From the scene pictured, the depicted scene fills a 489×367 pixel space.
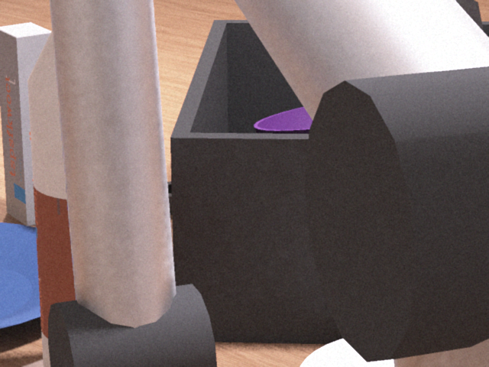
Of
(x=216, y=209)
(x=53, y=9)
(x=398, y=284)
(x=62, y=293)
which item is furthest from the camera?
(x=216, y=209)

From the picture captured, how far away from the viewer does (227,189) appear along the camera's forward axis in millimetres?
1208

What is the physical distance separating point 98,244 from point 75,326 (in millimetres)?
51

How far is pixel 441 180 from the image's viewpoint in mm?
410

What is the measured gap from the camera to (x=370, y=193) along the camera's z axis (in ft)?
1.414

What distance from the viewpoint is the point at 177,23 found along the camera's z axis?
7.584 ft

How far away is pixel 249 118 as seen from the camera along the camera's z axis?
1592 millimetres

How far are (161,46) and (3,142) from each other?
0.692 m

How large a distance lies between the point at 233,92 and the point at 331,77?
109.5 centimetres

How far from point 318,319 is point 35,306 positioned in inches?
9.40

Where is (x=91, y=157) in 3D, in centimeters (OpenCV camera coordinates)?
(-9.0, -1.6, 92.4)

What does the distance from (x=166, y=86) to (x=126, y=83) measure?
41.81 inches

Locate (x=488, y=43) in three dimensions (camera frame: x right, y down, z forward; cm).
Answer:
(7.5, -4.3, 48.5)

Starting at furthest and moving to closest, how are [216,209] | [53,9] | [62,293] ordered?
1. [216,209]
2. [62,293]
3. [53,9]

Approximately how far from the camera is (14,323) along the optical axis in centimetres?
123.4

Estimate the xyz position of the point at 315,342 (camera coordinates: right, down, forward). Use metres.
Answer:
(0.057, 0.126, 1.245)

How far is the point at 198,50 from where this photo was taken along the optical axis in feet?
7.077

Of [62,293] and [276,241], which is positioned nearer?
[62,293]

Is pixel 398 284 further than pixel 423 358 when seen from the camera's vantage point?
No

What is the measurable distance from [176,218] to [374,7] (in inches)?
28.88

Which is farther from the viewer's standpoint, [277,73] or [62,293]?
[277,73]

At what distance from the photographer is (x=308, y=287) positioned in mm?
1230

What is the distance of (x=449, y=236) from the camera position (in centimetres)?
40.9
